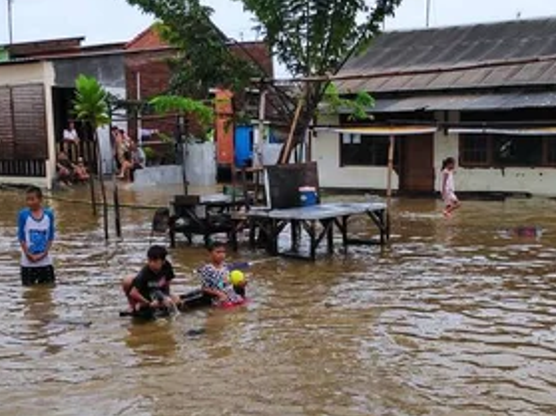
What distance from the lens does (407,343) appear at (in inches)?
334

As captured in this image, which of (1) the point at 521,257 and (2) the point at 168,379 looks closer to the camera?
(2) the point at 168,379

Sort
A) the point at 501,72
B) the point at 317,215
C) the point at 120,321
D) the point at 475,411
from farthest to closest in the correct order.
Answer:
the point at 501,72 → the point at 317,215 → the point at 120,321 → the point at 475,411

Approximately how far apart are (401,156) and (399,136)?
0.57 metres

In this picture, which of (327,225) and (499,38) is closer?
(327,225)

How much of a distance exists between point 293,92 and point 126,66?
13657 millimetres

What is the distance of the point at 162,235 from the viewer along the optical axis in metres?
17.0

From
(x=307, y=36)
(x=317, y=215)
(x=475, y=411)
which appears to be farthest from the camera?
(x=307, y=36)

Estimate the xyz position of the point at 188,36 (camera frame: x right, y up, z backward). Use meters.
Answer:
(-1.61, 3.08, -16.19)

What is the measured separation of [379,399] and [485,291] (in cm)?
454

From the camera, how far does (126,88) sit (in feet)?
98.7

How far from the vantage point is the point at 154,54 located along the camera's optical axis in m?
31.2

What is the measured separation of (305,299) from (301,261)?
303 centimetres

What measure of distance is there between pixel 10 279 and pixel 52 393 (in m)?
5.77

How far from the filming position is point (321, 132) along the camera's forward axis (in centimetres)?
2640

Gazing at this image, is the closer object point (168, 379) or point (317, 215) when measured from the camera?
point (168, 379)

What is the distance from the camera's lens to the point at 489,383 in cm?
713

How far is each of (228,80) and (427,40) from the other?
479 inches

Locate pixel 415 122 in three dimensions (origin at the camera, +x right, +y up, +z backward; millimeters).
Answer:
(3682, 2290, -23758)

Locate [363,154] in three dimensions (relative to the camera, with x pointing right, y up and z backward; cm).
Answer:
(247, 154, -2554)

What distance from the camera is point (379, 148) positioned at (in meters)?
25.1

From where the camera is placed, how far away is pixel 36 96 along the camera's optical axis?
94.5 ft

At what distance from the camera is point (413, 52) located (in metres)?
26.5
